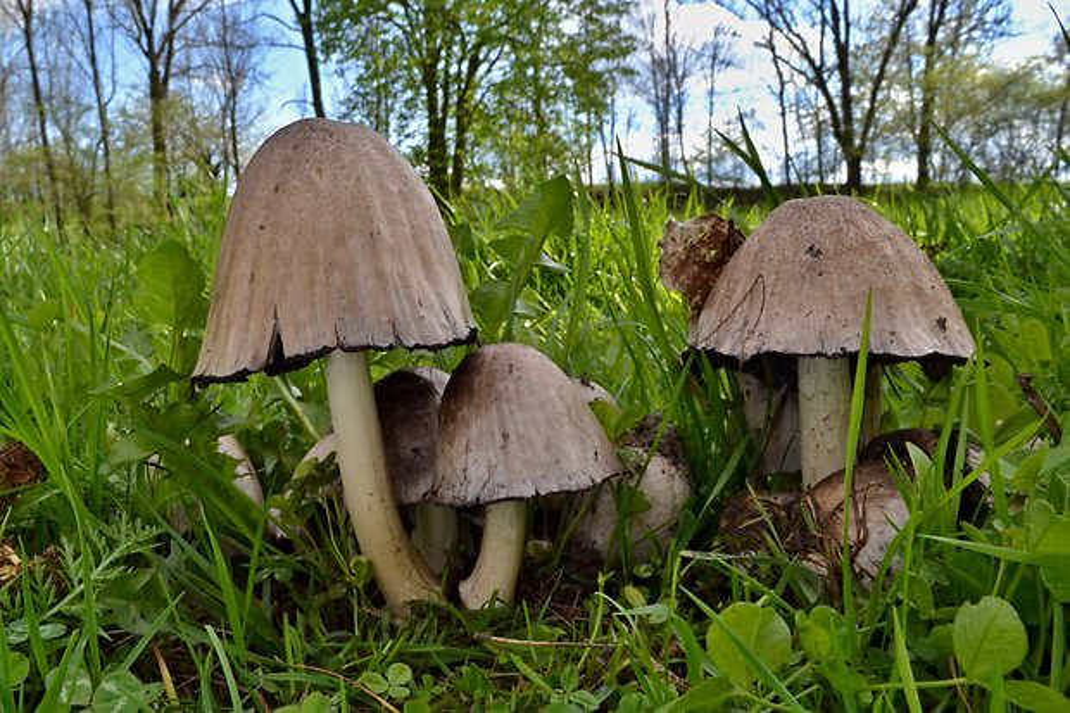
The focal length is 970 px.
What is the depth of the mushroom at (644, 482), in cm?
24.9
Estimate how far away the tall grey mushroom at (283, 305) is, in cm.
20.0
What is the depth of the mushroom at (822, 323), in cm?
20.6
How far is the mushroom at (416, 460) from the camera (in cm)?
24.7
